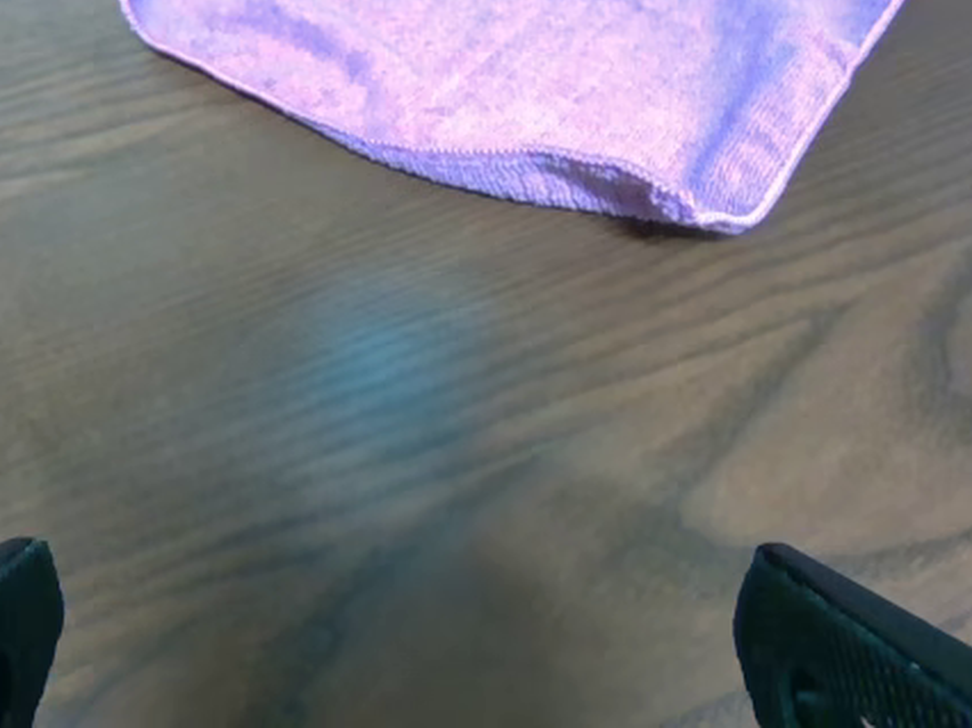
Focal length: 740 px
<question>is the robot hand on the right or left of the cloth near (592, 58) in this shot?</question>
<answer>left</answer>
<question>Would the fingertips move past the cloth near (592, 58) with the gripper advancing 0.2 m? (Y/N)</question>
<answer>N.</answer>
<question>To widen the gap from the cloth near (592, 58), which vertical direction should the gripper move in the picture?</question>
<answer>down</answer>
